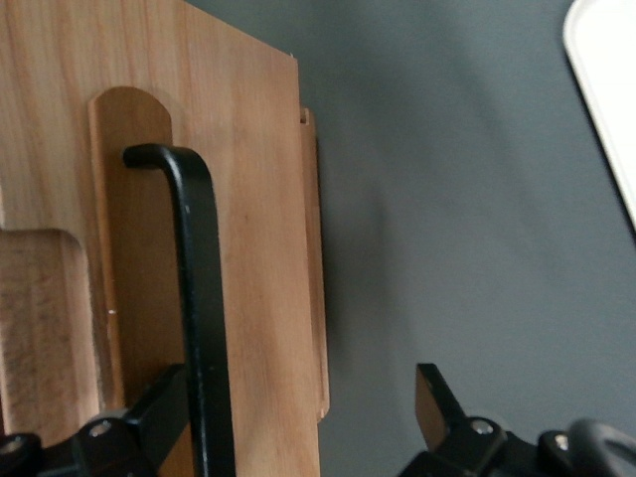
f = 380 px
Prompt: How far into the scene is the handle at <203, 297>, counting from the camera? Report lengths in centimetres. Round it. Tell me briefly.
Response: The depth is 12 cm.

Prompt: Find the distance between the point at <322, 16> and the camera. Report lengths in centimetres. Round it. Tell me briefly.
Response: Depth: 39 cm.

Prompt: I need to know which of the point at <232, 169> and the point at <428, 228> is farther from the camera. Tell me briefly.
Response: the point at <428, 228>

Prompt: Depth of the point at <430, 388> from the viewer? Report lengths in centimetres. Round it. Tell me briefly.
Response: I'd say 12 cm.

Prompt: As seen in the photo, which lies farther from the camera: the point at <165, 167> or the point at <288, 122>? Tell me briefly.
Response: Looks like the point at <288, 122>.

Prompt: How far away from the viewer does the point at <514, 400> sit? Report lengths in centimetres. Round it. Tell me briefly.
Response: The depth is 33 cm.

